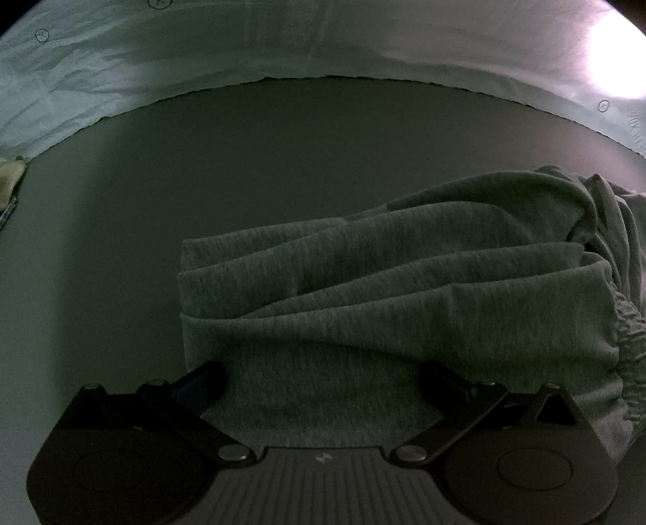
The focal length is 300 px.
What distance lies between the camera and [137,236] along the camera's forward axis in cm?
21.0

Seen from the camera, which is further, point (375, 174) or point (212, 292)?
point (375, 174)

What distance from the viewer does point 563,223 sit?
13.8 cm

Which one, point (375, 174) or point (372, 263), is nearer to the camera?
point (372, 263)

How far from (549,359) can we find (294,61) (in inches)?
14.08

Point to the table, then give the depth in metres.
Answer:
[283,162], 0.239 metres

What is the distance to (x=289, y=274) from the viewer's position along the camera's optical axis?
0.135m

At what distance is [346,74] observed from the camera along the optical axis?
292mm

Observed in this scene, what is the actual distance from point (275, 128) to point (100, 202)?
19.1 cm

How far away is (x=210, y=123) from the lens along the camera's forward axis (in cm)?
26.4

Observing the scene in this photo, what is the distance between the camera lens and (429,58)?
0.875 feet

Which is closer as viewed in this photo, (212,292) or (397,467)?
(397,467)

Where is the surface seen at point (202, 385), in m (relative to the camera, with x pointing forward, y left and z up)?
(0.108, 0.050, -0.039)

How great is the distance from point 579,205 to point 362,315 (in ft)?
0.515

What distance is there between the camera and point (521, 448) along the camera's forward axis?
2.07 inches

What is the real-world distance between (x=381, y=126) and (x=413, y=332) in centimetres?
21.9

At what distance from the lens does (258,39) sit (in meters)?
0.240

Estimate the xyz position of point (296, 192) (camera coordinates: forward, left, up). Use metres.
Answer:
(0.226, 0.025, 0.072)
